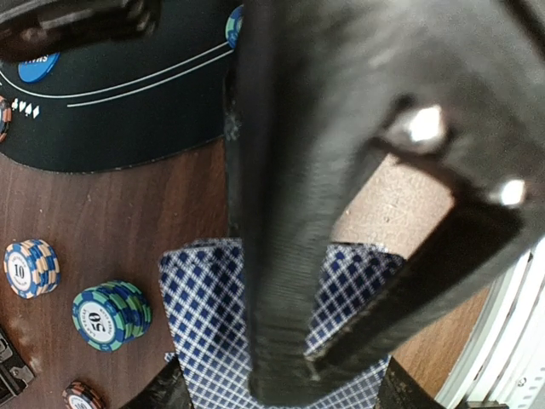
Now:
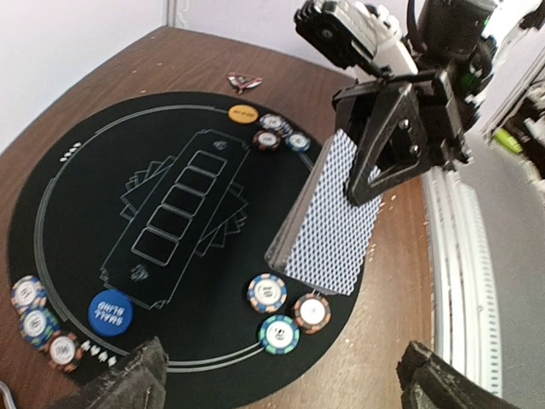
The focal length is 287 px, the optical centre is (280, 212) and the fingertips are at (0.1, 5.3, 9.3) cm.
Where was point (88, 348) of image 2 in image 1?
[17, 106]
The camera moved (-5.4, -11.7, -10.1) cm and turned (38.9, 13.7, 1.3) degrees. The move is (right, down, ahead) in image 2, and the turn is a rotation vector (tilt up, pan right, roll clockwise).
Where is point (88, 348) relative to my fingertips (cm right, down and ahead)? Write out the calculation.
Match in image 1: (17, 106)
Lens distortion: too large to triangulate
Estimated depth ≈ 21.8 cm
Right of the camera ≈ -18.9 cm
Down from the camera ≈ 13.4 cm
From the fingertips = (right, down, depth) - fingertips = (-18.9, 13.4, 21.8) - (0.1, 5.3, 9.3) = (-19.0, 8.1, 12.5) cm
Between the fingers? no
